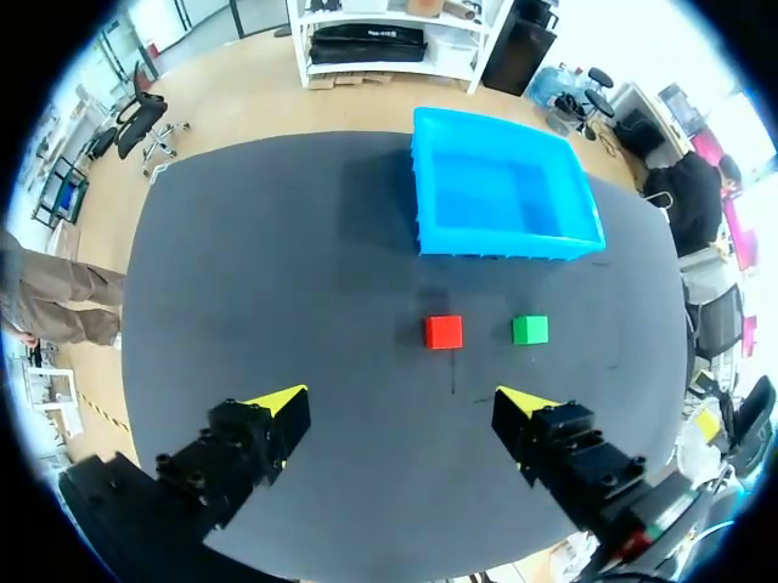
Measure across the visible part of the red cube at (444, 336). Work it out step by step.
Actual size ≈ 3.2 cm
Edge pixels: (444, 315), (444, 349)
Apparent size = 349 − 315 = 34 px
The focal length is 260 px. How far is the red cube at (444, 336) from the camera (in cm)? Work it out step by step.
Distance from the camera = focal length × actual size / apparent size = 260 × 3.2 / 34 = 24.5 cm
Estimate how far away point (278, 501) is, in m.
0.206
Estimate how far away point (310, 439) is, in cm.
22.8
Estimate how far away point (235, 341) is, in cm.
23.5
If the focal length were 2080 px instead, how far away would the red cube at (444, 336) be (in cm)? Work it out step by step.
Distance from the camera = focal length × actual size / apparent size = 2080 × 3.2 / 34 = 195.8 cm
